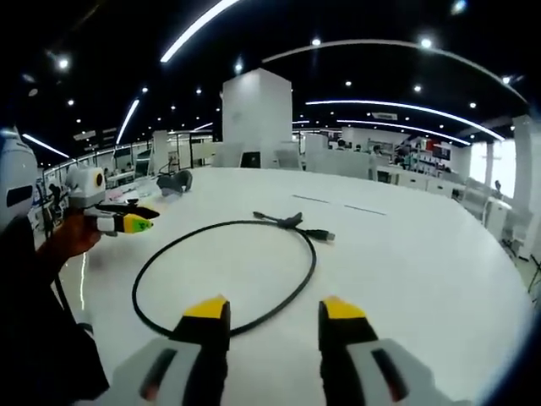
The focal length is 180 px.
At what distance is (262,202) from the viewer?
513 mm

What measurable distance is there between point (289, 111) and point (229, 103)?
3.959 feet

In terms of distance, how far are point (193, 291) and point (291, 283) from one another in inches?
4.59

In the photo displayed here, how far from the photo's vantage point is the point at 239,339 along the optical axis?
12.7 cm

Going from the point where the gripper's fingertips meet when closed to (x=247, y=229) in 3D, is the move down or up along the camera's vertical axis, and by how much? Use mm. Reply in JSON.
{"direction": "up", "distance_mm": 26}

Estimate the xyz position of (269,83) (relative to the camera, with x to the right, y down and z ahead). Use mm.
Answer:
(-54, -2345, 2563)

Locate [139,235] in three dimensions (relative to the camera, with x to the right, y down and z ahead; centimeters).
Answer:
(-29.2, 4.6, 31.0)

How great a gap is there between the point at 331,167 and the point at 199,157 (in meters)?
5.912

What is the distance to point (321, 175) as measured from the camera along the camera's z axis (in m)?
1.055

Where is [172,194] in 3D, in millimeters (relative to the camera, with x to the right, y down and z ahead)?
(-404, -79, 645)

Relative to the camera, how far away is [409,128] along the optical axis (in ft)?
14.026

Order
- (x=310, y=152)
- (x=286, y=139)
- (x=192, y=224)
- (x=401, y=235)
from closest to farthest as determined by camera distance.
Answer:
(x=401, y=235) → (x=192, y=224) → (x=310, y=152) → (x=286, y=139)

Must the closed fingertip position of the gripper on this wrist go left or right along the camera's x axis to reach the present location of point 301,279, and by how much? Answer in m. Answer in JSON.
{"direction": "right", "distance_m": 0.024}

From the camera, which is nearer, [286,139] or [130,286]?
[130,286]

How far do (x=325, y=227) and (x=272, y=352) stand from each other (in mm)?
268

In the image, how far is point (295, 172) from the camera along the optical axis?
121.1cm

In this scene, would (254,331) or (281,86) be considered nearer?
(254,331)

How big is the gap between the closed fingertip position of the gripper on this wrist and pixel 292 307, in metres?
0.056

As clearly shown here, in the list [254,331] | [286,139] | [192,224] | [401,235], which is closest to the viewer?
[254,331]

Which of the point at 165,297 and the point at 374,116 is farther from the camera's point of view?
the point at 374,116

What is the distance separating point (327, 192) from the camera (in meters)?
0.630

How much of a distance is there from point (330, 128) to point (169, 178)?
19.635 feet

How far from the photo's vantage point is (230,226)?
0.361 meters

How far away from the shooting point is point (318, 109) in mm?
5141

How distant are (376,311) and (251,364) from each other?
5.26 inches

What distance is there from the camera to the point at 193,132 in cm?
569.0

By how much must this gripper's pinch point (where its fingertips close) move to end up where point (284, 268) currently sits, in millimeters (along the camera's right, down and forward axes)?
(5, 16, 102)
